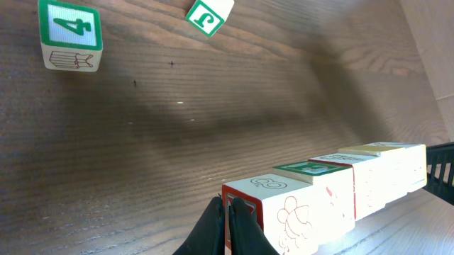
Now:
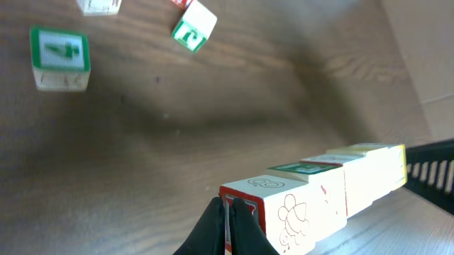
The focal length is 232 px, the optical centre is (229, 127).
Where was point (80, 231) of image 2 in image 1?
[91, 222]
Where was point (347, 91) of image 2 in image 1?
[363, 83]
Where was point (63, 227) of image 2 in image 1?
[73, 217]
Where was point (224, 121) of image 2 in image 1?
[240, 110]
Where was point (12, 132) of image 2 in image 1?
[19, 114]
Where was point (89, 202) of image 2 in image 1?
[100, 192]
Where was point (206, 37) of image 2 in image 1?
[223, 21]
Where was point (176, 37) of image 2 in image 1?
[192, 18]
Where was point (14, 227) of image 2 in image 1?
[21, 216]
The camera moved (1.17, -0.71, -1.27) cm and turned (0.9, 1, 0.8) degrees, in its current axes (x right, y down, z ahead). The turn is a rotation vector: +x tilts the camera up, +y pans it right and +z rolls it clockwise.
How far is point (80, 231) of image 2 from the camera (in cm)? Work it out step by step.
Match in image 1: (91, 222)
Lens distortion: small
Without the rotation = (91, 222) rotated by (-0.9, -1, -0.8) degrees = (86, 229)
Parallax in x = 86 - 80 = 6 px, too small to triangulate
Estimated depth ~ 15.2 cm
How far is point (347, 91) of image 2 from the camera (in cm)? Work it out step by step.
Match in image 1: (363, 83)
Lens distortion: small
Without the rotation = (363, 83) rotated by (-0.9, -1, -0.8) degrees = (357, 85)
Parallax in x = 357 - 347 = 10 px
Pixels from centre = 357 - 229 = 128 px
Depth = (focal length * move right - pixels from centre * move ahead) / parallax = (232 * 1.17 - 128 * (-1.27)) / 10 = (271.44 - (-162.56)) / 10 = 434 / 10 = 43.4 cm
